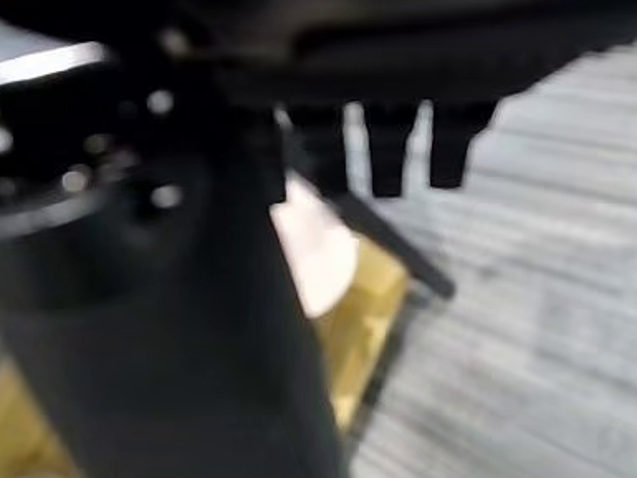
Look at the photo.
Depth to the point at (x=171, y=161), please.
6.9 cm
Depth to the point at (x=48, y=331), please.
7.3 cm
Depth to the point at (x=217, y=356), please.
8.5 cm
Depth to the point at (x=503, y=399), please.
58.3 cm
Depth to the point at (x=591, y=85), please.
62.7 cm
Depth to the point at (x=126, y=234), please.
6.8 cm
